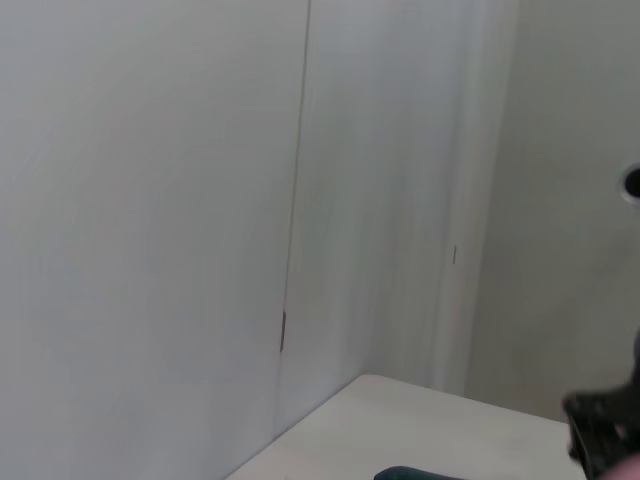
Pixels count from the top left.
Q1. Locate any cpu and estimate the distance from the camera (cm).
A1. Cpu not visible

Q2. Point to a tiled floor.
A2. Not in frame

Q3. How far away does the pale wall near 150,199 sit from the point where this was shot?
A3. About 42.5 centimetres

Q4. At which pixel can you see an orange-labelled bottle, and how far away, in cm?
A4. Orange-labelled bottle not visible

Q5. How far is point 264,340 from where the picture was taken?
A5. About 61.1 centimetres

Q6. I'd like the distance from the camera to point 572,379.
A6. About 150.9 centimetres

